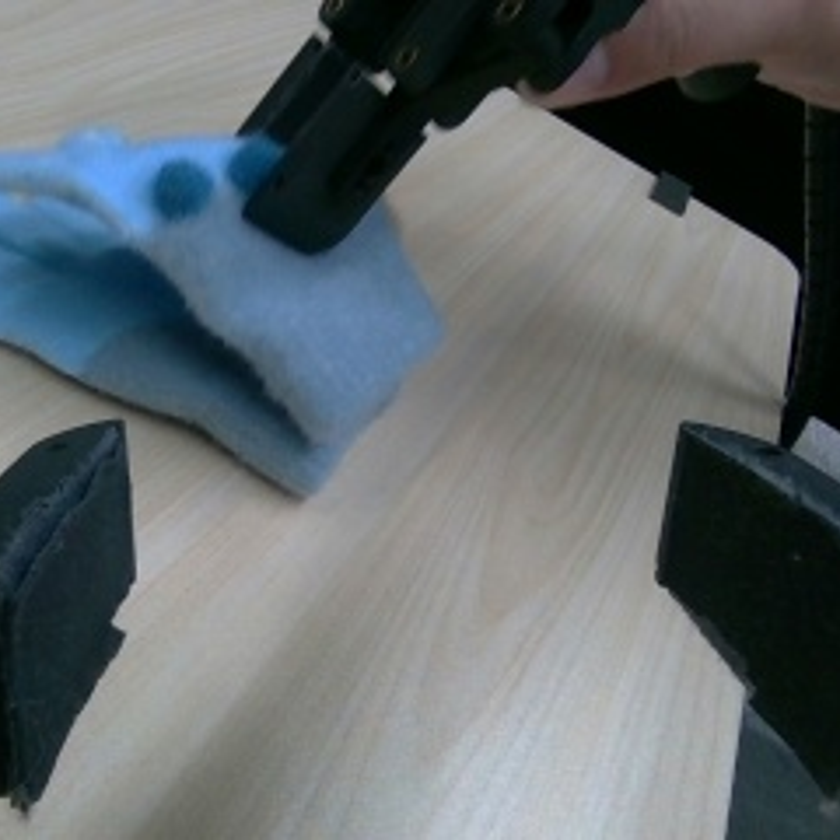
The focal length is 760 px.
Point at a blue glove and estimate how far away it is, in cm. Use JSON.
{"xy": [103, 267], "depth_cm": 20.8}
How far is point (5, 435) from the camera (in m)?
0.178
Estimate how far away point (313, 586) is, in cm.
17.9
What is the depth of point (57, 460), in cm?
8.4
